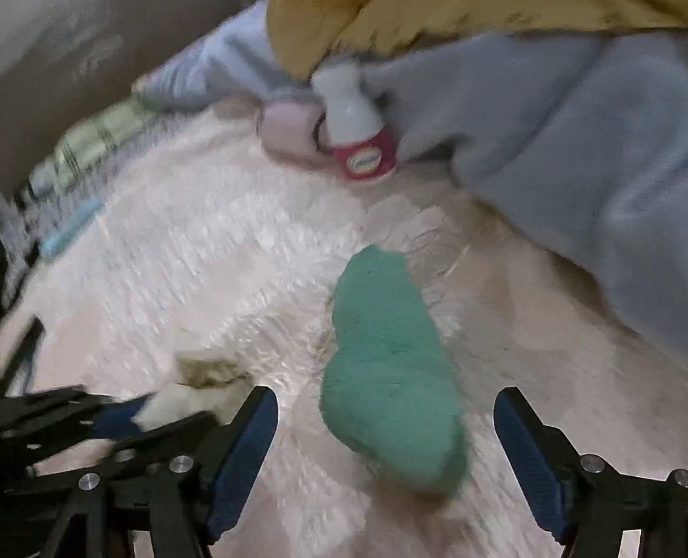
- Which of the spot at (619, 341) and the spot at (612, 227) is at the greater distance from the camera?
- The spot at (619, 341)
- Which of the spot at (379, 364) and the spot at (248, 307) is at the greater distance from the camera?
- The spot at (248, 307)
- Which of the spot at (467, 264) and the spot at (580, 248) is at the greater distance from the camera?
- The spot at (467, 264)
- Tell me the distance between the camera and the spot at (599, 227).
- Approx. 11.7 cm
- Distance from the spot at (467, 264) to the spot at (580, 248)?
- Approx. 6.9 cm
